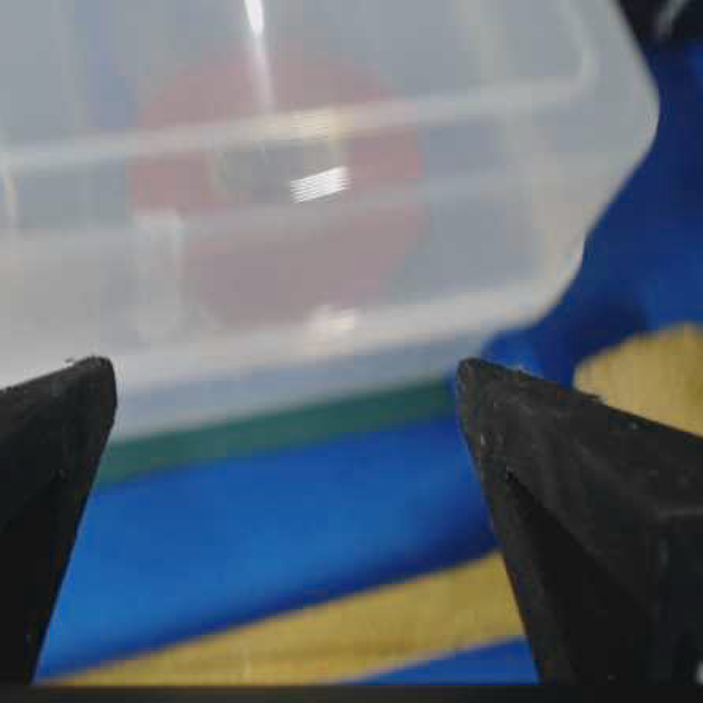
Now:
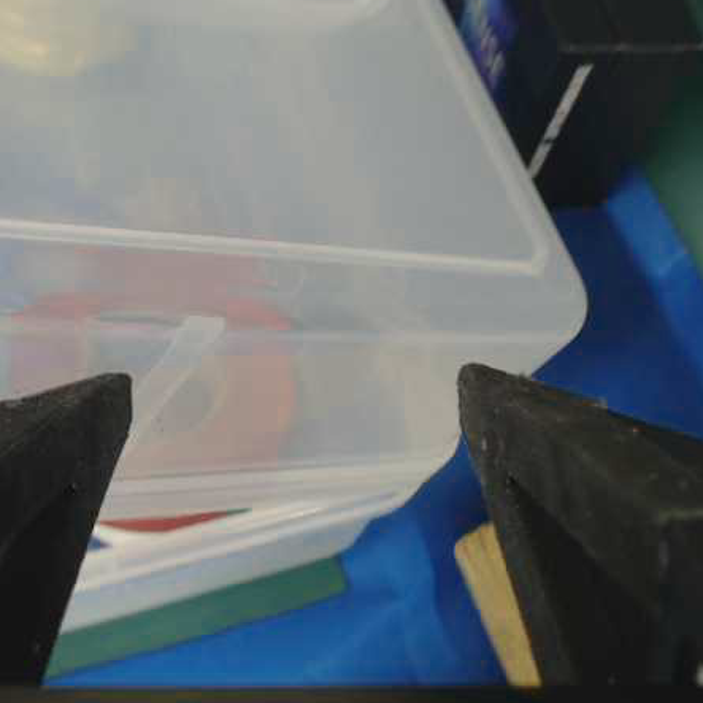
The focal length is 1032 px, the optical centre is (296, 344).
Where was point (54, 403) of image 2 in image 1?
on the gripper
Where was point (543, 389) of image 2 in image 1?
on the gripper
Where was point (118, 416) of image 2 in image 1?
on the gripper
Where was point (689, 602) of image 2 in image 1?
on the gripper
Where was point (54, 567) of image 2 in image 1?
on the gripper
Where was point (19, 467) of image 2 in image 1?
on the gripper
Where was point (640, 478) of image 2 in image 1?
on the gripper
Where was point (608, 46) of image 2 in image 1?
out of view
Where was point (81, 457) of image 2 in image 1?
on the gripper
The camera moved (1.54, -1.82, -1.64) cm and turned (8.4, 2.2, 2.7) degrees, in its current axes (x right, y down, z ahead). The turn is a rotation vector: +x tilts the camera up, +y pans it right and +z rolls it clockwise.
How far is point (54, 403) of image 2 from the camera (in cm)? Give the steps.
Same point in image 1: it moves with the camera, so can't triangulate
Estimated depth ~ 12.8 cm
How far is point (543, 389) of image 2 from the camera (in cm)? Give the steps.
Same point in image 1: it moves with the camera, so can't triangulate
Estimated depth ~ 13.3 cm
